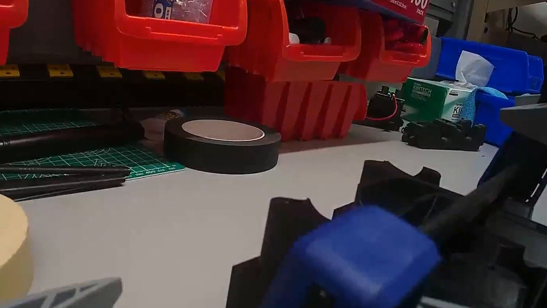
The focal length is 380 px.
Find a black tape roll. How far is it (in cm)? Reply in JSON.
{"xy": [210, 143], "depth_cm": 31.7}
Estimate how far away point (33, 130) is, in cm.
37.6
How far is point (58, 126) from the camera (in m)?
0.398
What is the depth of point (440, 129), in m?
0.516
